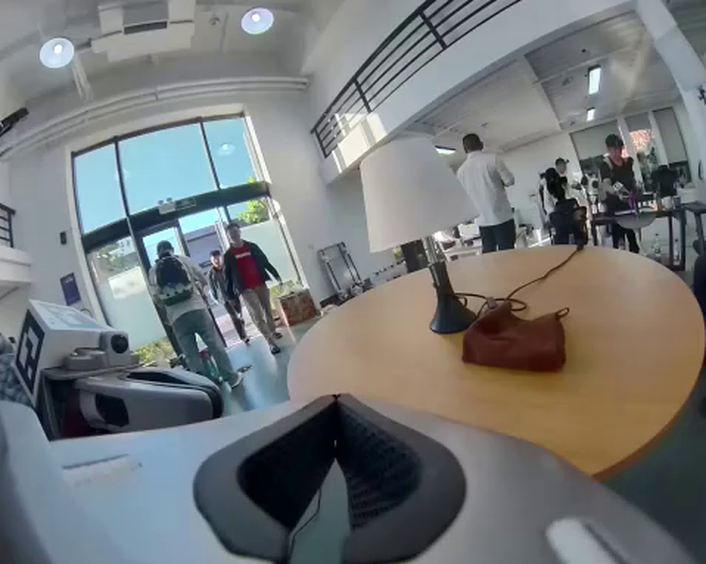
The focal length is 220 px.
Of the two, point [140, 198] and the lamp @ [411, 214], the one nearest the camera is the lamp @ [411, 214].
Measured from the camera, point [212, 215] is 342 cm away.
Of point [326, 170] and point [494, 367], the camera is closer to point [494, 367].
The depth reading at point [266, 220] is 386 cm.
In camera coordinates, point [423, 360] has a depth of 35 cm.
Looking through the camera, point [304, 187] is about 397 cm away.
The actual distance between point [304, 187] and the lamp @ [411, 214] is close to 414 cm.
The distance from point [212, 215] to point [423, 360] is 422 cm.
